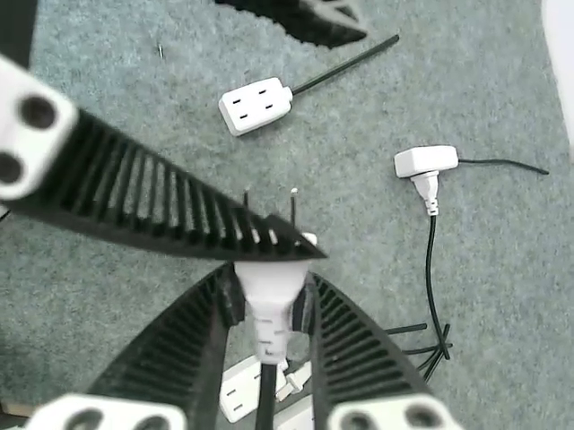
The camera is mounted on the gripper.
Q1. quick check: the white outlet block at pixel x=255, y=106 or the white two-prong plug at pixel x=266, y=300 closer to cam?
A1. The white two-prong plug is nearer the lens.

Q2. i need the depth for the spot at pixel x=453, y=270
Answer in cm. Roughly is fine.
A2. Around 37 centimetres.

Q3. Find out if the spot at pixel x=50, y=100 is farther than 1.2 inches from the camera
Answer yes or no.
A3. yes

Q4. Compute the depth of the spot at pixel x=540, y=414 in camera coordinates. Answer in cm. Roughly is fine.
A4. Close to 40 centimetres.

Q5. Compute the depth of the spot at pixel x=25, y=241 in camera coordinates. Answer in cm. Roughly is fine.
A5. It's 26 centimetres away.

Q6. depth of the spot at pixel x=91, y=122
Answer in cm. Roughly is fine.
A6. The depth is 7 centimetres.

